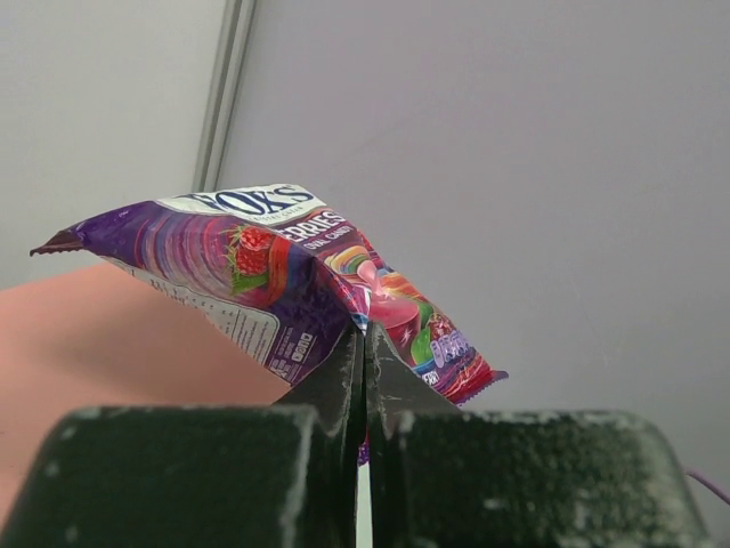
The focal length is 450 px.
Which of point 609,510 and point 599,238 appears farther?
point 599,238

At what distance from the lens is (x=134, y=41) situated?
45.5 cm

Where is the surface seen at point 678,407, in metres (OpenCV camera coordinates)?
(0.449, 0.188, 0.641)

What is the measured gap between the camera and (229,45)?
581 millimetres

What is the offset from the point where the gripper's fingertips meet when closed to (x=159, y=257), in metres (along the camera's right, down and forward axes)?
(-0.070, -0.025, 0.003)

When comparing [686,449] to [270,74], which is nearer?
[270,74]

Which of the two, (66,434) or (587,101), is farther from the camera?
(587,101)

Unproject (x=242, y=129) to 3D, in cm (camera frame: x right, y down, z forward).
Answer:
(-18.6, -21.7, 65.1)

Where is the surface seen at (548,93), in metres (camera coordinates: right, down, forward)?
(0.210, -0.216, 0.518)

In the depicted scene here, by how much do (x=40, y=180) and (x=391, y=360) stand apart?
1.550 ft

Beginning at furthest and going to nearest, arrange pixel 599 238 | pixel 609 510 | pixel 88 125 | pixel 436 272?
1. pixel 436 272
2. pixel 599 238
3. pixel 88 125
4. pixel 609 510

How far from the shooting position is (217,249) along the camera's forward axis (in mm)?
151

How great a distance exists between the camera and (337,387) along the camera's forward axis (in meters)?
0.089

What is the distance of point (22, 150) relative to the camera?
1.299ft

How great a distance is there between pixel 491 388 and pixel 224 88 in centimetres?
60.3

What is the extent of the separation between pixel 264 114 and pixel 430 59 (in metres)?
0.245

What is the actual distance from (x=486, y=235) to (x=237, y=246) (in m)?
0.509

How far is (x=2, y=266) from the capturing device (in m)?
0.436

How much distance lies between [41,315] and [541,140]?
52.8 centimetres

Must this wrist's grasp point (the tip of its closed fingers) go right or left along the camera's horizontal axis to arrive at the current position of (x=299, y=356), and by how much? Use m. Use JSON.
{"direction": "left", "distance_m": 0.022}

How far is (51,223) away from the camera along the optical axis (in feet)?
1.538

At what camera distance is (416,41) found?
535mm

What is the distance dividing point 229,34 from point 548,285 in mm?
542

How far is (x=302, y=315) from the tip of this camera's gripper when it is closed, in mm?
21

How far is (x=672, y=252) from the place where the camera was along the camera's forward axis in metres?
0.553

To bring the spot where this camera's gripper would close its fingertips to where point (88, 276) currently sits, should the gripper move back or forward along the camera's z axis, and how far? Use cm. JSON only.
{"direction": "forward", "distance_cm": 8.1}

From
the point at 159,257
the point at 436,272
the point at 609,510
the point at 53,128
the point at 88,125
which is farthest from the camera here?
the point at 436,272
